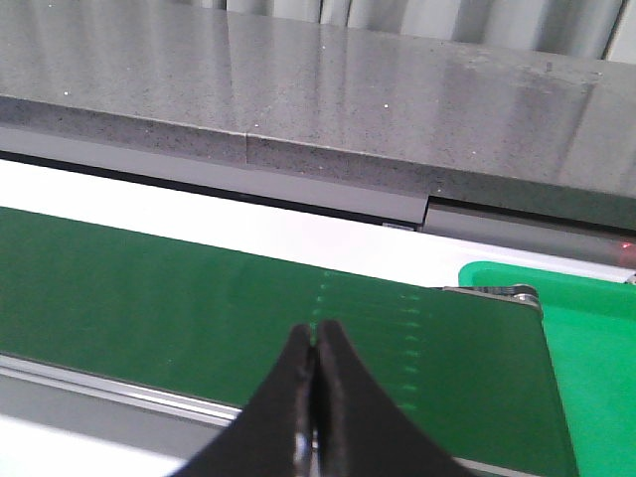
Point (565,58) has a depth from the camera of 100.2 cm.
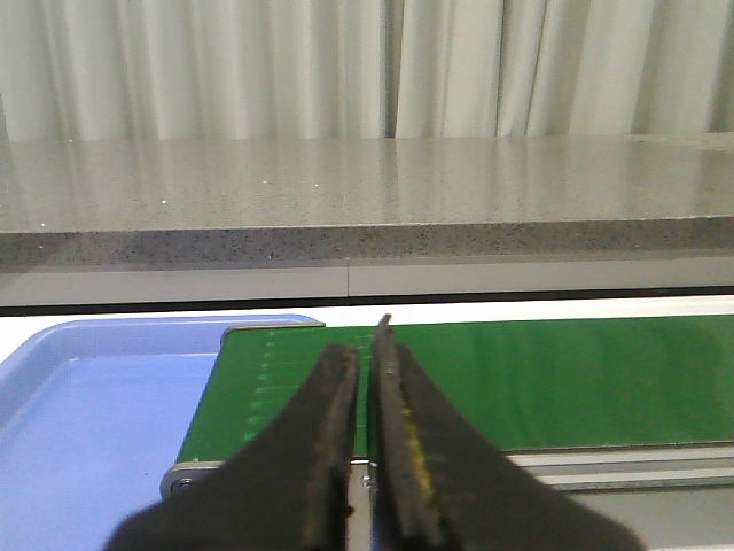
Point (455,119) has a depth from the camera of 120.7 cm.
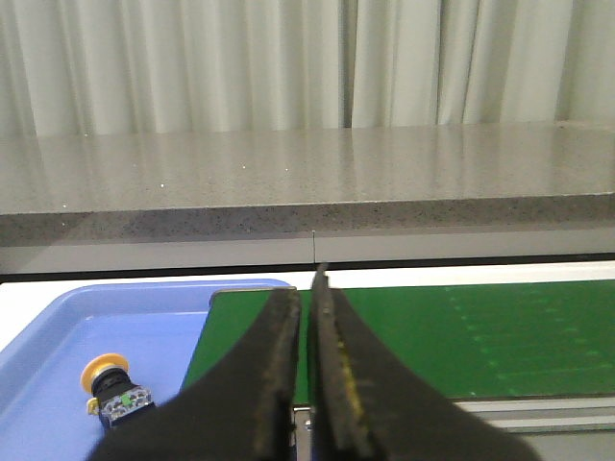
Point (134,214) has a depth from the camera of 60.1 cm.
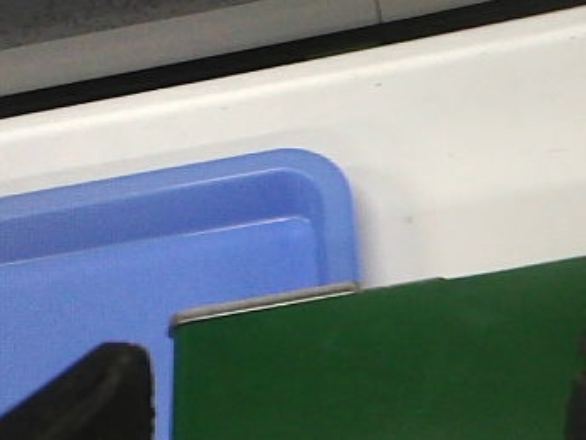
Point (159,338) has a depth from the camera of 41.6 cm.
